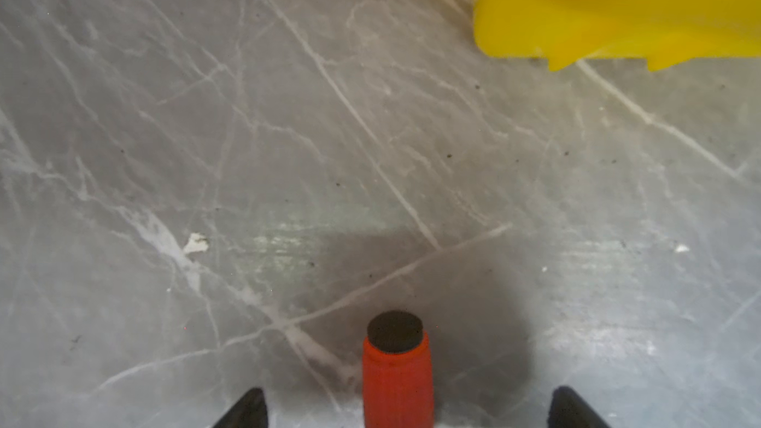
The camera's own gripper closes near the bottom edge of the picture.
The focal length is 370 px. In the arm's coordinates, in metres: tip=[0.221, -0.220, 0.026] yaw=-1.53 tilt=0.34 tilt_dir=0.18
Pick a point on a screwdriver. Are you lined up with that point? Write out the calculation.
Screwdriver: at (398, 411)
Where the gripper would land: (411, 412)
Gap right in the image ≈ -0.003 m
Gap up in the image ≈ 0.000 m
Image right, in the arm's axes = (cos(yaw), sin(yaw)) = (cos(-1.53), sin(-1.53)) = (0.041, -0.999)
Image up, in the arm's axes = (-sin(yaw), cos(yaw)) = (0.999, 0.041)
Move = gap right · image right + gap up · image up = -0.003 · (0.041, -0.999) + 0.000 · (0.999, 0.041) = (0.000, 0.003) m
Target = tip + move = (0.221, -0.220) + (0.000, 0.003) = (0.221, -0.217) m
Distance to move = √(0.000² + 0.003²) = 0.003 m
Lined up (within 0.02 m)? 0.003 < 0.02, so yes
